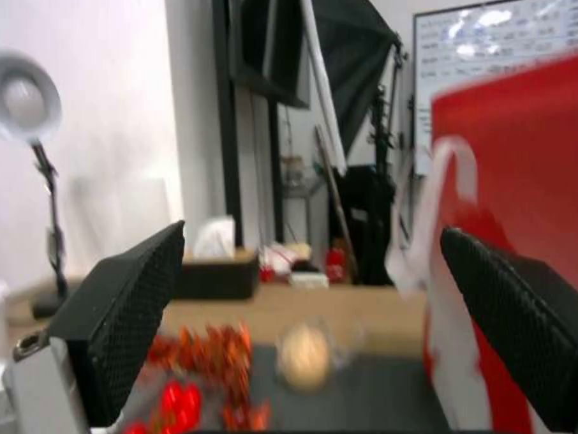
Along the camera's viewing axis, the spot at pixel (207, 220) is 99 cm out.
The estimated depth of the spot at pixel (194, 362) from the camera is 48 cm.
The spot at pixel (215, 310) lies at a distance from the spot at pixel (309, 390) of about 33 cm.
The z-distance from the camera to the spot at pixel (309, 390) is 45 cm.
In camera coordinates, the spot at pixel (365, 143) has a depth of 272 cm.
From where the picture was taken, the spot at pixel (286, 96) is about 121 cm away.
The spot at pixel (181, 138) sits 87 cm from the camera.
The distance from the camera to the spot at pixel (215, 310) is 71 cm.
